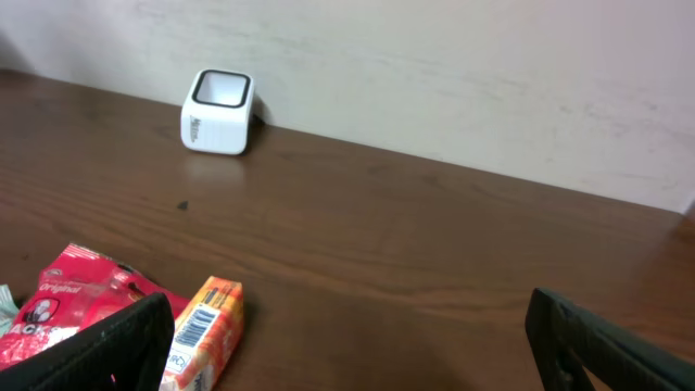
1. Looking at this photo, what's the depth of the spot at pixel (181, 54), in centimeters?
56.5
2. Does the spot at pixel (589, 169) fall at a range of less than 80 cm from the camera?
Yes
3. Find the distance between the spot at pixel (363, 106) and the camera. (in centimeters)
56.5
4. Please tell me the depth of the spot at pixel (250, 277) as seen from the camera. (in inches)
12.4
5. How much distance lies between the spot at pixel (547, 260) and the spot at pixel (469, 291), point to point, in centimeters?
13.4
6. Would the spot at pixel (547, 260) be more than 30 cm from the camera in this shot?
Yes
